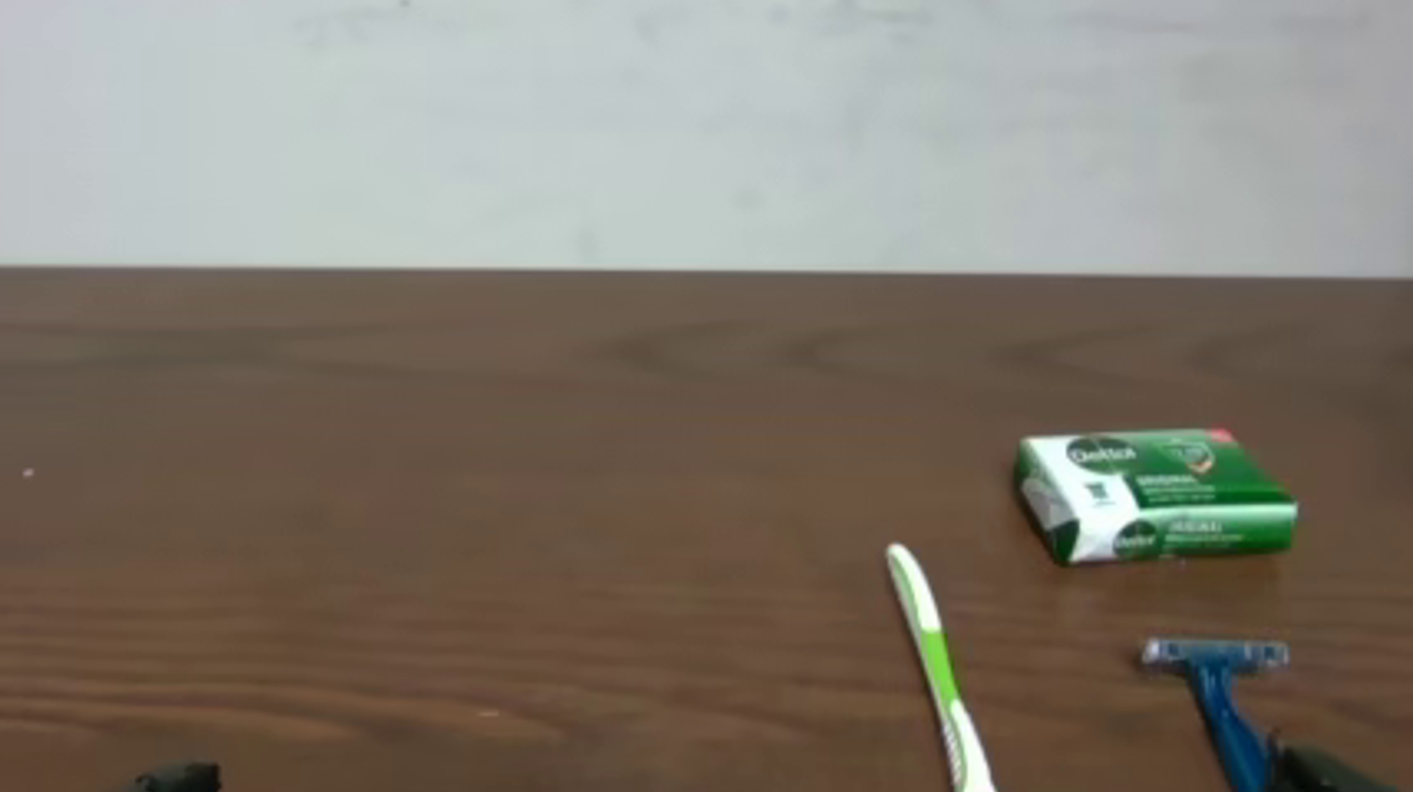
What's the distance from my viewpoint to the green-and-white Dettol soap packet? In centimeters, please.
About 38.6 cm
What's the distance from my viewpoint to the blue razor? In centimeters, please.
About 33.9 cm
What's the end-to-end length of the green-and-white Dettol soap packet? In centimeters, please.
About 9.3 cm
